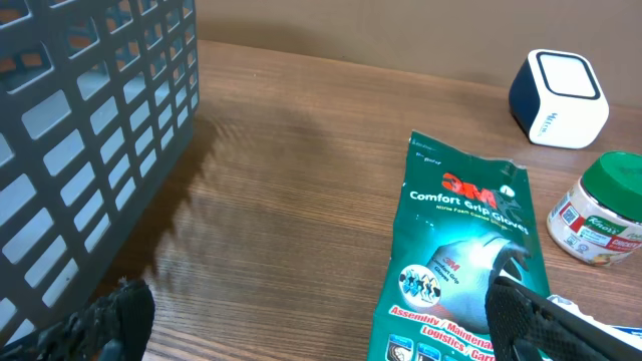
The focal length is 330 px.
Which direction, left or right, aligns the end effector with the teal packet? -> right
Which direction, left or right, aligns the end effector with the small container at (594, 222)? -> right
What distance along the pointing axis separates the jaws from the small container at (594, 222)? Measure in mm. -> 160
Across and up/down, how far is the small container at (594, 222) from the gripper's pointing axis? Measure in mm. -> 232 to the right, 79 down
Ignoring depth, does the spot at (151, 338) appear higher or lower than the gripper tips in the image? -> lower
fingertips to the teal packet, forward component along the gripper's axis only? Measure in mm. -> 161
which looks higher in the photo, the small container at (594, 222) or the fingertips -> the small container at (594, 222)
